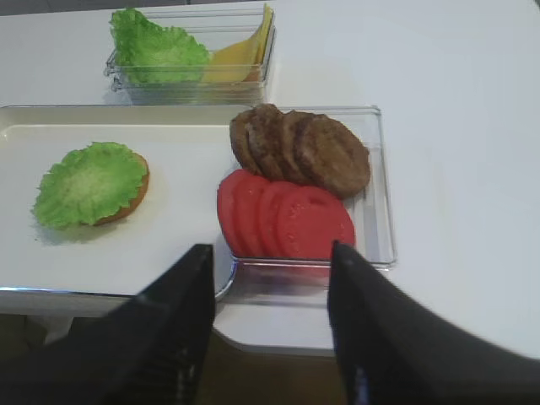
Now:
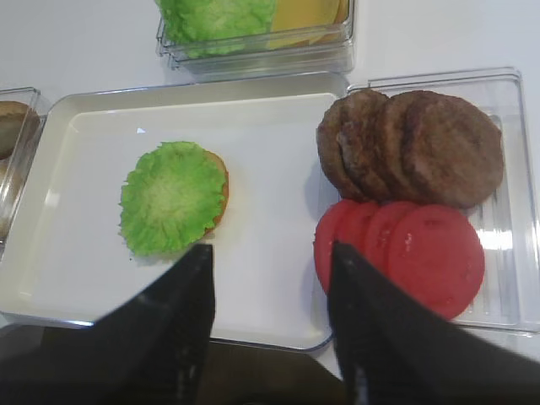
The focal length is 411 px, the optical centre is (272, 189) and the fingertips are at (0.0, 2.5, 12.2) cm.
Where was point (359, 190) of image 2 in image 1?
[259, 170]
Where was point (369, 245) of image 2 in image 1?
[263, 207]
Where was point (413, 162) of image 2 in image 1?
[302, 150]
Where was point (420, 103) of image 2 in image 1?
[309, 116]
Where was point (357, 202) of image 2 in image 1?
[255, 175]
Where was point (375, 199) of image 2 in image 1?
[271, 181]
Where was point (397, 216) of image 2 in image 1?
[287, 191]
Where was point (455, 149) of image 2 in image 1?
[333, 152]
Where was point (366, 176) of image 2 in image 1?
[266, 157]
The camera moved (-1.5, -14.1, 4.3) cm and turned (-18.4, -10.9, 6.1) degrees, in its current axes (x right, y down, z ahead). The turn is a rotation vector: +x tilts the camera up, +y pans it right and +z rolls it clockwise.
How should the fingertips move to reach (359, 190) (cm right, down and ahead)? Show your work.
Same point in image 1: (259, 170)
Lens distortion: small
Without the rotation = (259, 170) rotated by (18.4, 10.9, -6.1) degrees = (331, 27)
Disparity in y = 27 - 190 = -163 px
Pixels from centre = 27 - 189 = -162 px
Depth = (focal length × move down - pixels from centre × move ahead) / disparity = (411 × (-14.1) - (-162) × 4.3) / (-163) = (-5795.1 - (-696.6)) / (-163) = -5098.5 / (-163) = 31.3 cm
Right of the camera = (x - centre x) × depth / focal length = (359 - 272) × 31.3 / 411 = 6.6 cm
Down from the camera = (y - centre y) × depth / focal length = (190 - 189) × 31.3 / 411 = 0.1 cm
From the fingertips = (right, down, depth) - fingertips = (6.6, 0.1, 31.3) - (0.0, 2.5, 12.2) = (6.6, -2.4, 19.1) cm
Would the fingertips close on that exact spot? no
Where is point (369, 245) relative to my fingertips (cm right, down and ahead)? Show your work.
Same point in image 1: (263, 207)
Lens distortion: small
Without the rotation = (263, 207) rotated by (18.4, 10.9, -6.1) degrees = (338, 68)
Disparity in y = 68 - 245 = -177 px
Pixels from centre = 68 - 189 = -121 px
Depth = (focal length × move down - pixels from centre × move ahead) / disparity = (411 × (-14.1) - (-121) × 4.3) / (-177) = (-5795.1 - (-520.3)) / (-177) = -5274.8 / (-177) = 29.8 cm
Right of the camera = (x - centre x) × depth / focal length = (369 - 272) × 29.8 / 411 = 7.0 cm
Down from the camera = (y - centre y) × depth / focal length = (245 - 189) × 29.8 / 411 = 4.1 cm
From the fingertips = (right, down, depth) - fingertips = (7.0, 4.1, 29.8) - (0.0, 2.5, 12.2) = (7.0, 1.6, 17.6) cm
Would the fingertips close on that exact spot? no
